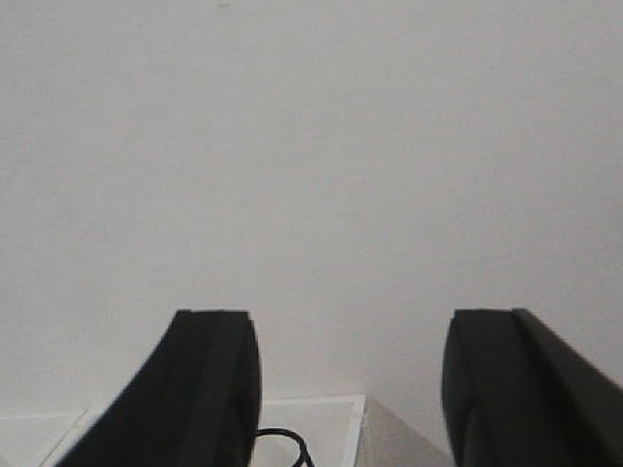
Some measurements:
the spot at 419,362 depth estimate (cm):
73.3
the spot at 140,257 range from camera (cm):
74.8
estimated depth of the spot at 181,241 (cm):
73.6
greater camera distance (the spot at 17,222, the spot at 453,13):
spot at 17,222
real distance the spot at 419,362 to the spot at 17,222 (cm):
45.6
